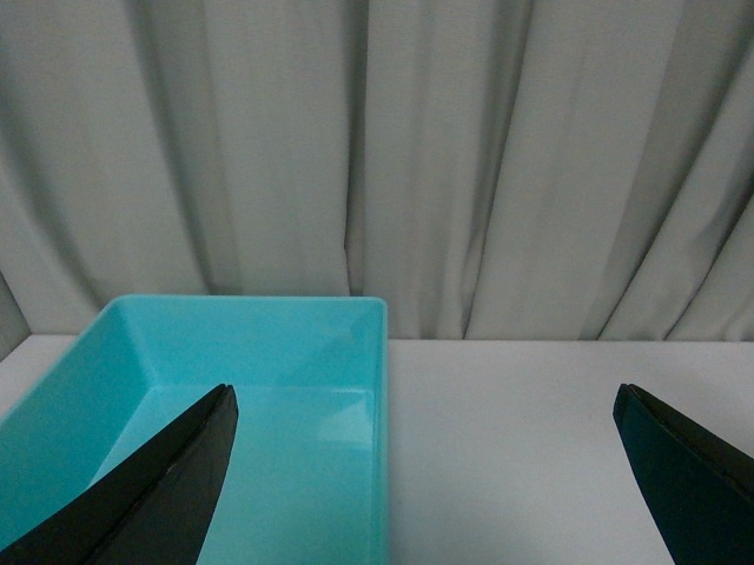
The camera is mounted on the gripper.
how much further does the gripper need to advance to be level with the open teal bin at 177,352 roughly 27.5 centimetres
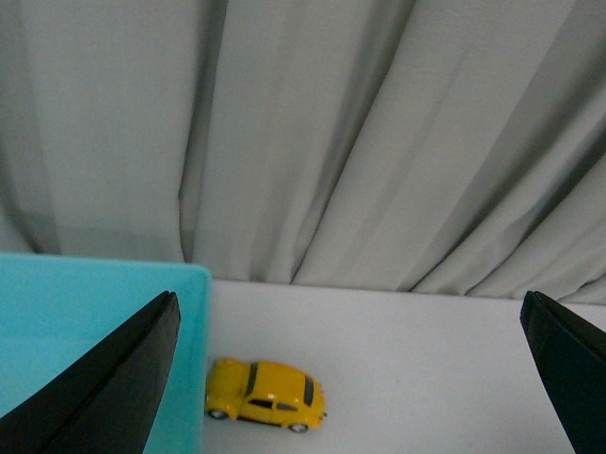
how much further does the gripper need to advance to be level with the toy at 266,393 roughly 14.6 centimetres
